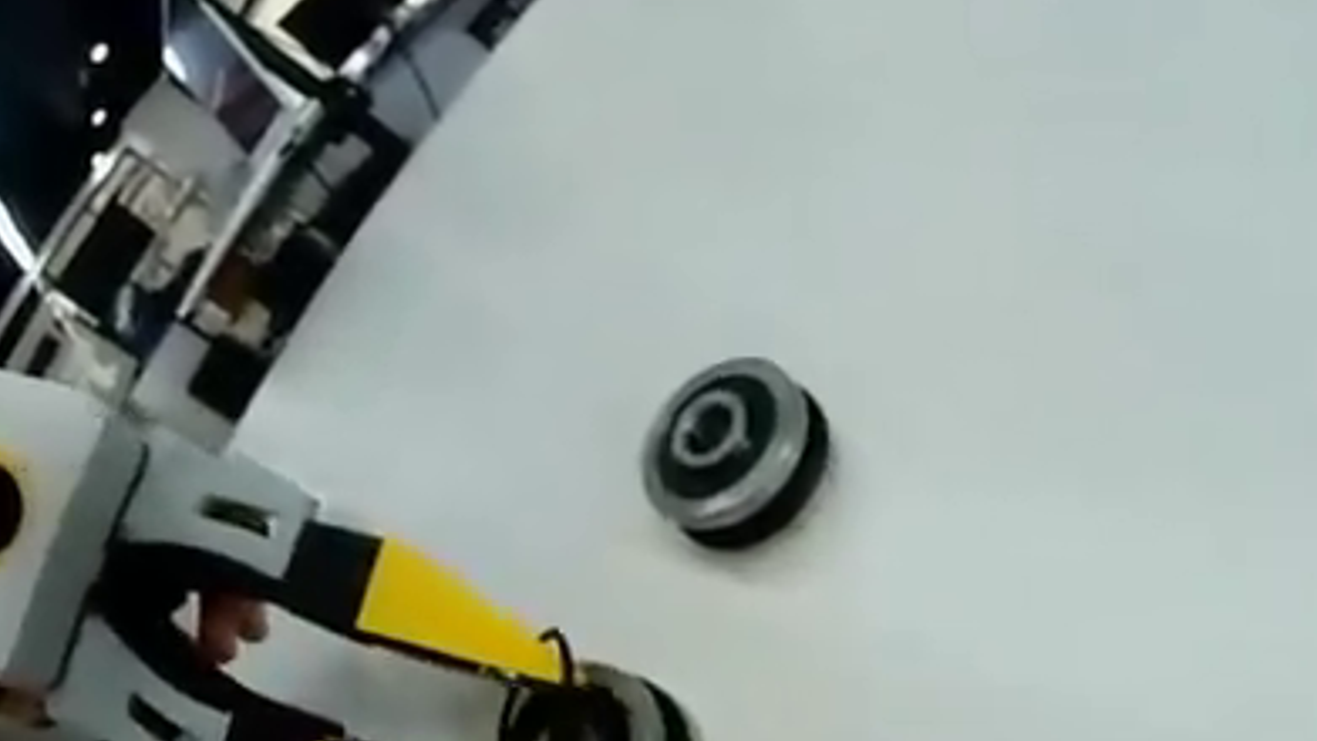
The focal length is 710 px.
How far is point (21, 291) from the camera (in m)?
3.803
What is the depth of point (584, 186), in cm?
33.1
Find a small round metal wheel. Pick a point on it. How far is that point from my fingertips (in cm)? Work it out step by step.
Where the fingertips would meet: pixel (589, 737), depth ≈ 12.5 cm
Small round metal wheel: pixel (735, 456), depth ≈ 14.8 cm
Ahead = object depth − fingertip depth = 14.8 − 12.5 = 2.3 cm
Right of the fingertips ≈ 3.1 cm
Down from the fingertips ≈ -5.2 cm
Total distance = √(ahead² + right² + down²) = √(2.3² + 3.1² + (-5.2)²) = 6.5 cm
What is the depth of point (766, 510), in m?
0.144
